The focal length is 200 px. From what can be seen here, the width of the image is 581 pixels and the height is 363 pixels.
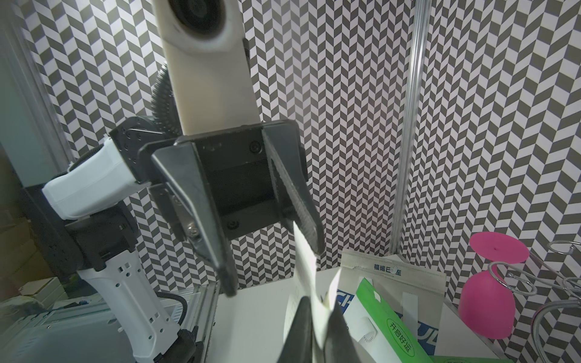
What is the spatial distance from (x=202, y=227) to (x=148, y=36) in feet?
2.01

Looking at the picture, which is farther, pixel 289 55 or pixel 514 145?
pixel 289 55

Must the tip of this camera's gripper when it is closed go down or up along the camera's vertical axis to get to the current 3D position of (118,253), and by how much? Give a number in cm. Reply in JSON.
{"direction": "down", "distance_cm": 5.2}

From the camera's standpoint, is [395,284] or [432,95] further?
[432,95]

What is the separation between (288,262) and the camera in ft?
2.54

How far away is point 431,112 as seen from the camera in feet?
2.07

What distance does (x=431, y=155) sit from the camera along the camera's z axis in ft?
2.11

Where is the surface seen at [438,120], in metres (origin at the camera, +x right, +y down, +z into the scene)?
(0.410, -0.189, 0.610)

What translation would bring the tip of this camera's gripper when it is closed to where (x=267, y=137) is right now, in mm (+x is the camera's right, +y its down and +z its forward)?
(-26, -81, 33)

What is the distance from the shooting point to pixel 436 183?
25.11 inches

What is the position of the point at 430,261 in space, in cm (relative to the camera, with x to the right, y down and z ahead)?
(43.0, 22.7, 67.8)

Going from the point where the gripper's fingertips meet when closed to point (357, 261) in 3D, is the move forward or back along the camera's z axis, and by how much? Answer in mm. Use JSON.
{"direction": "forward", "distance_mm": 309}

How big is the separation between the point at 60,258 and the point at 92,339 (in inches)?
18.44

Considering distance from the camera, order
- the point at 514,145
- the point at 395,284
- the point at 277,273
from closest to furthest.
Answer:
the point at 395,284, the point at 514,145, the point at 277,273

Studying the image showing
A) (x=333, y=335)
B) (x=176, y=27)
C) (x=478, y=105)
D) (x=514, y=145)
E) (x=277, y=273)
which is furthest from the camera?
(x=277, y=273)

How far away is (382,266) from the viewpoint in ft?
1.27

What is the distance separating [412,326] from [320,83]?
59.7 centimetres

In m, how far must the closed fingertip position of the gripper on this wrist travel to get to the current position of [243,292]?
0.70

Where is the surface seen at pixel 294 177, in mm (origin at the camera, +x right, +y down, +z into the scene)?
(-3, -5, 113)

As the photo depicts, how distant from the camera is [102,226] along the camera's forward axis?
32.2cm

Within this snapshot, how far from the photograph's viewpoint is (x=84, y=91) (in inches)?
19.01

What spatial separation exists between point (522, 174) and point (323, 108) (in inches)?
19.43

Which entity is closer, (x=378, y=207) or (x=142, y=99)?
(x=142, y=99)

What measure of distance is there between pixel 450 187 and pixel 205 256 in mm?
690

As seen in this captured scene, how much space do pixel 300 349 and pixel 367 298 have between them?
0.31 meters

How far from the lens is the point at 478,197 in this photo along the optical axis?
0.52 metres

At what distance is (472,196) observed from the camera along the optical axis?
20.88 inches
